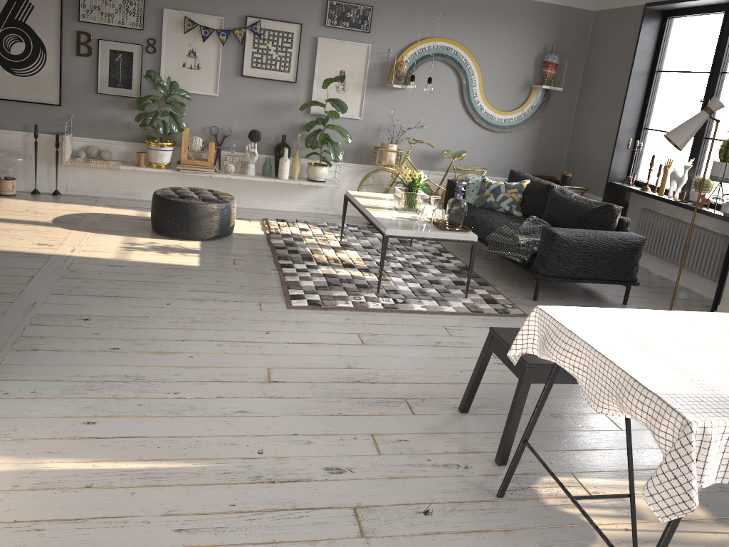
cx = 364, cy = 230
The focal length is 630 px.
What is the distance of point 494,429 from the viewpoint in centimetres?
297

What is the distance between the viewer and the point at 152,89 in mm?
6422

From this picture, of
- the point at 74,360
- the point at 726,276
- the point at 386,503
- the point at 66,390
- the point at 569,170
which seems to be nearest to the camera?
the point at 386,503

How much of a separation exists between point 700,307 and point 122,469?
486 centimetres

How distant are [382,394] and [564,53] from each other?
218 inches

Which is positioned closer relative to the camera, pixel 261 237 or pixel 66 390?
pixel 66 390

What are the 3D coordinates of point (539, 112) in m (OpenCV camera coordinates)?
(2.06, -1.38, 7.41)

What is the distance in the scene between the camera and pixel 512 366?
2737 mm

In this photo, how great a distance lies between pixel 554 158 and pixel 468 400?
5.22 m

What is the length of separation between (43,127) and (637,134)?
6.13 metres

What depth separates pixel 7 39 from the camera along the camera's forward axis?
600 cm

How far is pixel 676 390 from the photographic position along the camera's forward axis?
175 cm

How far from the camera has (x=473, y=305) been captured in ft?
15.1

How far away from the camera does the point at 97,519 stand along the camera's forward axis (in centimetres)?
207

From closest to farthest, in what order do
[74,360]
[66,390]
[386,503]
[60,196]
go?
[386,503] < [66,390] < [74,360] < [60,196]

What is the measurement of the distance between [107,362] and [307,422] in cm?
108

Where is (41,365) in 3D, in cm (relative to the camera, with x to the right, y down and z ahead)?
(-154, 65, 301)

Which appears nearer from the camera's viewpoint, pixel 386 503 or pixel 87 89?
pixel 386 503

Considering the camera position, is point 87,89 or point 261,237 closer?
point 261,237

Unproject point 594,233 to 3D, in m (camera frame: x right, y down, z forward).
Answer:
(1.80, 0.02, 4.93)

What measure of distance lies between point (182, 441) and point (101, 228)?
10.9 feet

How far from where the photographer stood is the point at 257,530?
2.11 m

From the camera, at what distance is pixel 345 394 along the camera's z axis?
311 centimetres
